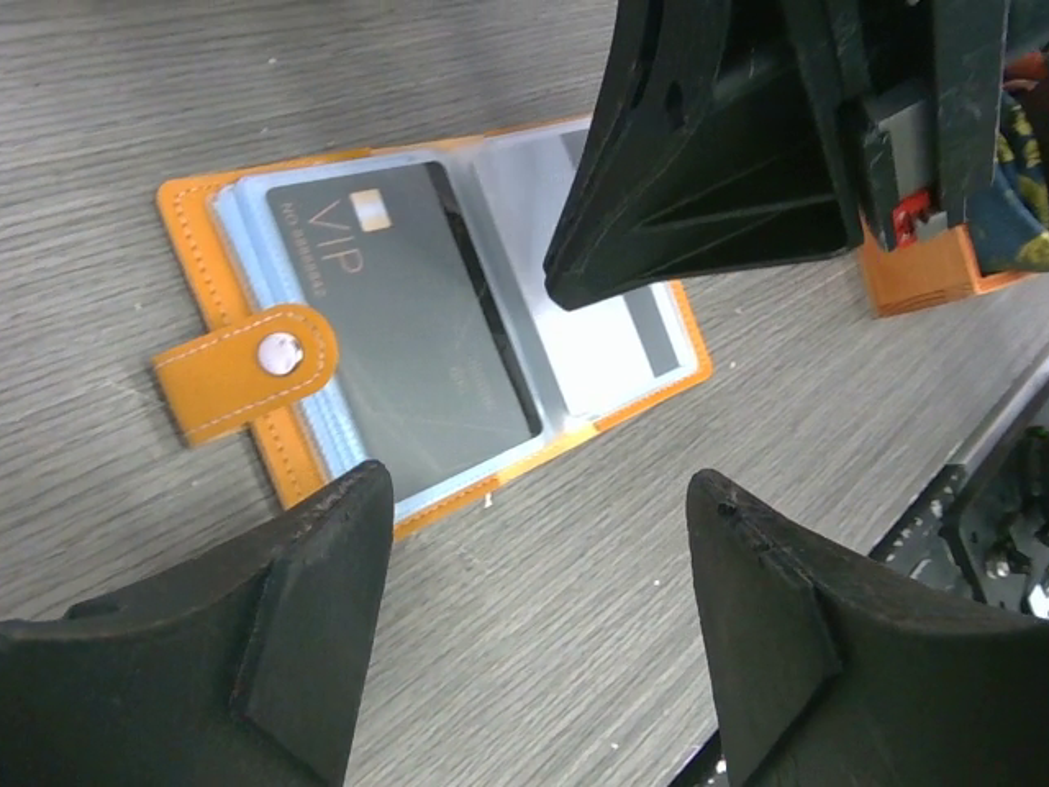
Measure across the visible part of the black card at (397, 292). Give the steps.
Actual size ~ 8.5 cm
Edges: (352, 175), (466, 470)
Size in the image = sqrt((466 - 352)**2 + (470 - 175)**2) = 316 px
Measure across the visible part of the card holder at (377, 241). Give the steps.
Actual size ~ 10.0 cm
Edges: (398, 150), (455, 506)
Size in the image = sqrt((455 - 398)**2 + (506 - 150)**2) = 361 px
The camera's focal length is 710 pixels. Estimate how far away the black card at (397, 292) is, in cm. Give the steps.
Depth = focal length * actual size / size in the image = 710 * 8.5 / 316 = 19.1 cm
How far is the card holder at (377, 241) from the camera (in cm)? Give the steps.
Depth = focal length * actual size / size in the image = 710 * 10.0 / 361 = 19.7 cm
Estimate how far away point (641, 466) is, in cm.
24.6
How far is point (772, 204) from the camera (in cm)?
15.8
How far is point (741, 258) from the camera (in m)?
0.18
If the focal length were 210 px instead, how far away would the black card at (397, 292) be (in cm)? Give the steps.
Depth = focal length * actual size / size in the image = 210 * 8.5 / 316 = 5.6 cm
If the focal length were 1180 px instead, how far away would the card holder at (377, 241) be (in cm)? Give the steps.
Depth = focal length * actual size / size in the image = 1180 * 10.0 / 361 = 32.7 cm
